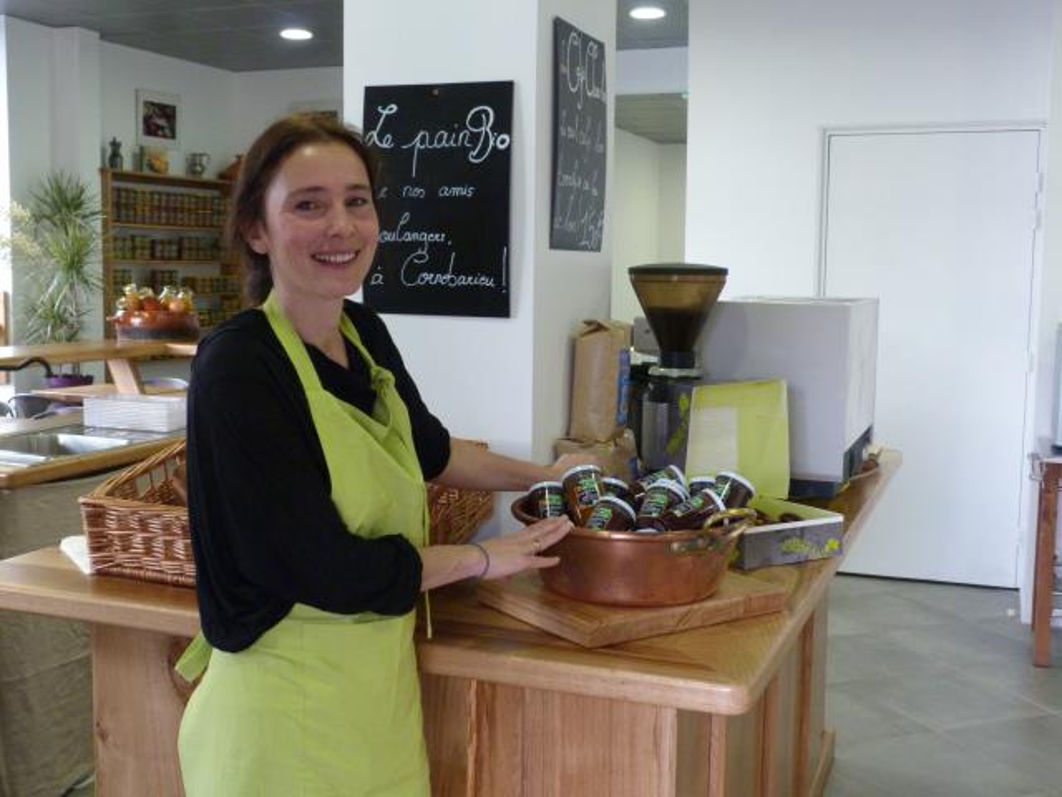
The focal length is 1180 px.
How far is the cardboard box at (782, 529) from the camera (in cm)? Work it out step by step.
Edge pixels: (742, 533), (844, 533)
Real size ~ 17.5 cm
Size in the image = 844 - 742 = 102 px
Distance = focal length * real size / size in the image = 1180 * 17.5 / 102 = 202.5 cm
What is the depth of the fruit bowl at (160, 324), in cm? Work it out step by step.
Edge pixels: (112, 324), (199, 326)
Real size ~ 31.0 cm
Size in the image = sqrt((199 - 112)**2 + (326 - 324)**2) = 87 px
Distance = focal length * real size / size in the image = 1180 * 31.0 / 87 = 420.5 cm
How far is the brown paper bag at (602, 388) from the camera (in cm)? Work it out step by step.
Edge pixels: (601, 320), (592, 443)
Real size ~ 26.0 cm
Size in the image = sqrt((601 - 592)**2 + (443 - 320)**2) = 123 px
Distance = focal length * real size / size in the image = 1180 * 26.0 / 123 = 249.4 cm
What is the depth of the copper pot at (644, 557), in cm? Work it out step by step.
Edge pixels: (541, 571), (731, 560)
Real size ~ 27.0 cm
Size in the image = sqrt((731 - 541)**2 + (571 - 560)**2) = 190 px
Distance = focal length * real size / size in the image = 1180 * 27.0 / 190 = 167.7 cm
